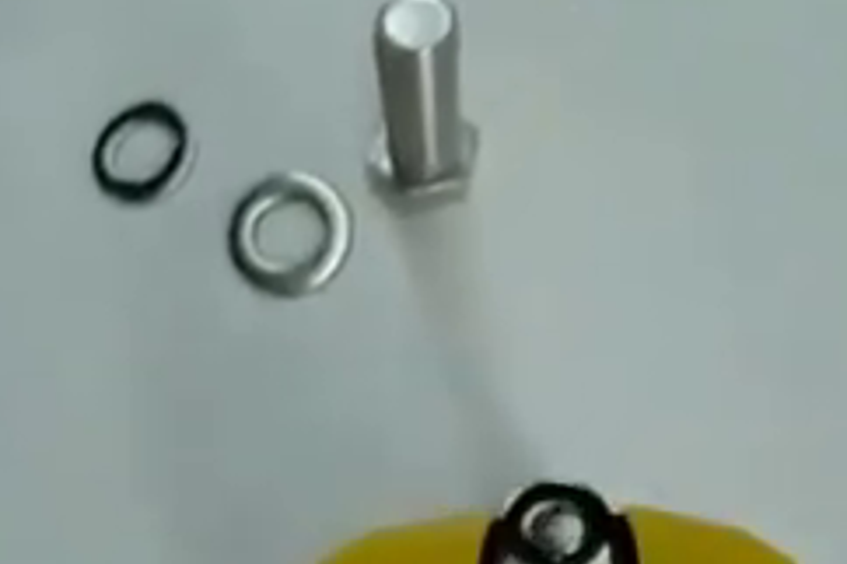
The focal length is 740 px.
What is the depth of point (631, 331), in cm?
20.1
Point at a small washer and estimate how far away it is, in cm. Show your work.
Location: (288, 190)
Edge pixels: (246, 278), (335, 189)
Apparent size = sqrt((335 - 246)^2 + (278 - 189)^2) = 126 px
True size: about 3.6 cm
Depth = focal length * true size / apparent size = 740 * 3.6 / 126 = 21.1 cm
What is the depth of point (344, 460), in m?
0.18
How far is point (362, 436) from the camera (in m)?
0.18
